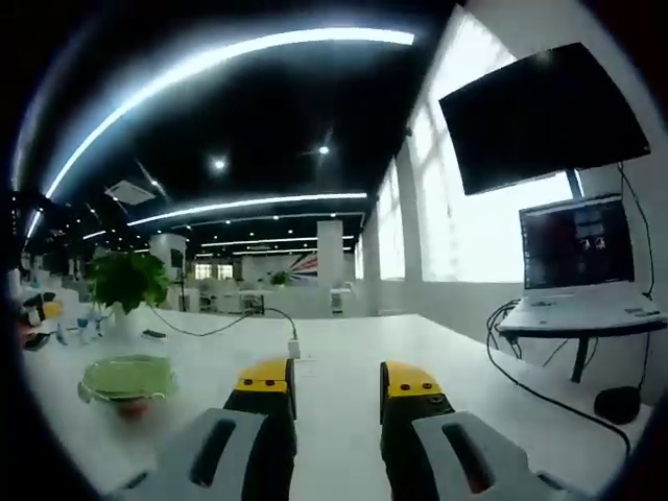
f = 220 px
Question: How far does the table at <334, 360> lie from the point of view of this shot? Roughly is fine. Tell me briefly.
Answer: The range from the camera to the table at <334, 360> is 0.52 metres.

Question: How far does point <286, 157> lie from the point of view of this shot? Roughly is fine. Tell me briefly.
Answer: The range from the camera to point <286, 157> is 3.10 metres.

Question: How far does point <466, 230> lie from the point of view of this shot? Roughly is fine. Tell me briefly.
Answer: The range from the camera to point <466, 230> is 1.36 metres.

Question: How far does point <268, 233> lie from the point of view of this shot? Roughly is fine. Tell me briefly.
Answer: The range from the camera to point <268, 233> is 5.32 metres.

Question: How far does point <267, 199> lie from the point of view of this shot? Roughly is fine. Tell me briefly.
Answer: The range from the camera to point <267, 199> is 4.19 metres.

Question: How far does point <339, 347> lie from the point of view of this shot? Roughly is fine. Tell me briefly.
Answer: The range from the camera to point <339, 347> is 0.64 metres.

